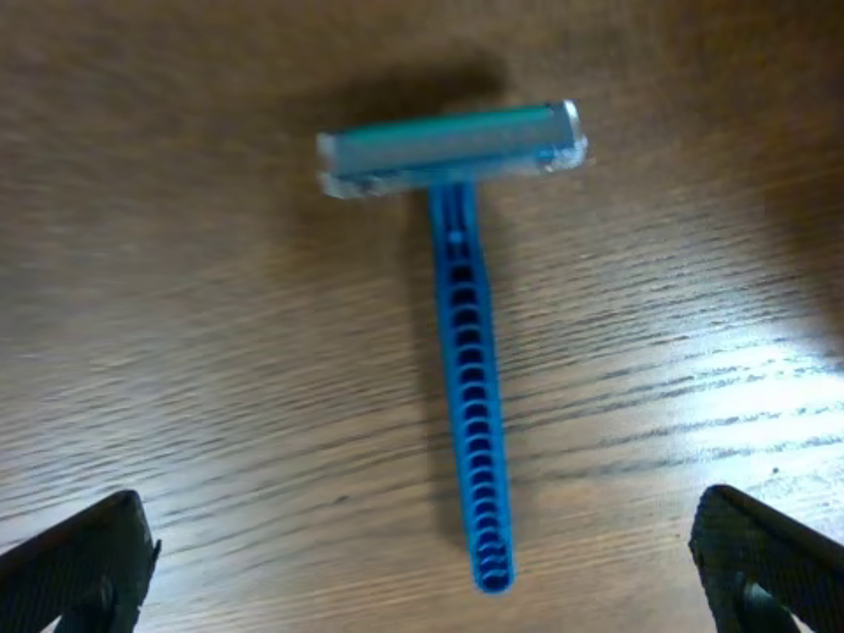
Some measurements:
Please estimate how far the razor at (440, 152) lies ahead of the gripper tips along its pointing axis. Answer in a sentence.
Looking down the gripper's axis, the fingertips are behind the razor at (440, 152) by 2.6 cm.
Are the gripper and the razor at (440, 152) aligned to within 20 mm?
No.
